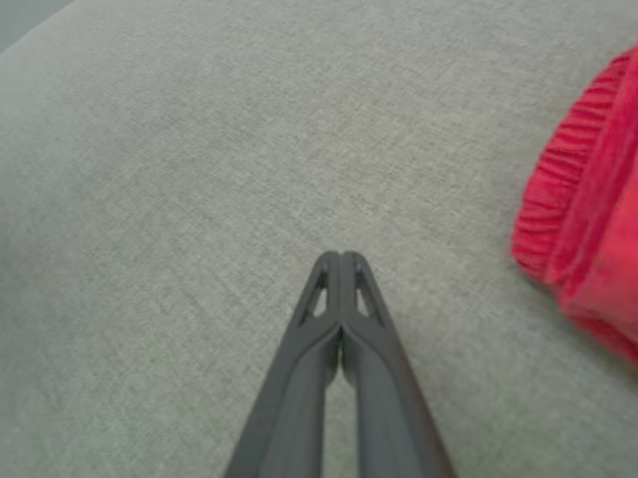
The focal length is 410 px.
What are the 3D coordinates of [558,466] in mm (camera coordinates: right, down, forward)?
(61, 58, 97)

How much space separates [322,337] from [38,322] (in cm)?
15.9

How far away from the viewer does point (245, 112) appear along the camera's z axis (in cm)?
20.2

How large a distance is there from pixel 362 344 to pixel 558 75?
0.15 metres

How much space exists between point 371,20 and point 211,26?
10.7 centimetres

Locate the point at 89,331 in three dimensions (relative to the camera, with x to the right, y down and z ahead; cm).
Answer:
(-9.2, 3.7, 16.7)

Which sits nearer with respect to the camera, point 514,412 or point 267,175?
point 514,412

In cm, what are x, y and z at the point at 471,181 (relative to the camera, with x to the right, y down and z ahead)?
(5.6, -2.1, 14.6)

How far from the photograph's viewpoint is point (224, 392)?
13.5 cm

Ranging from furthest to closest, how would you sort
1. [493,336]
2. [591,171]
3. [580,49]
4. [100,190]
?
[100,190] > [580,49] > [493,336] > [591,171]

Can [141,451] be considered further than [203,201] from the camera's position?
No

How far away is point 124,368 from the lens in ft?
0.50

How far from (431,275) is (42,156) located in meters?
0.23

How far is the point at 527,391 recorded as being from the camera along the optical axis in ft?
0.35

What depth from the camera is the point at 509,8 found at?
0.650 ft

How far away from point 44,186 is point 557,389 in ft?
0.83

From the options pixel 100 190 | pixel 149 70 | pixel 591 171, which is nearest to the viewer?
pixel 591 171

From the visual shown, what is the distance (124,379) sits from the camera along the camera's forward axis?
15.1 centimetres

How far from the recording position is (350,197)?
157 millimetres

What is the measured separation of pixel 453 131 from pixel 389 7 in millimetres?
106

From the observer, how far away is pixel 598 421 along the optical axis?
0.10m

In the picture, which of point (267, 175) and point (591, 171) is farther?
point (267, 175)

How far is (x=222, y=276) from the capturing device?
157 millimetres
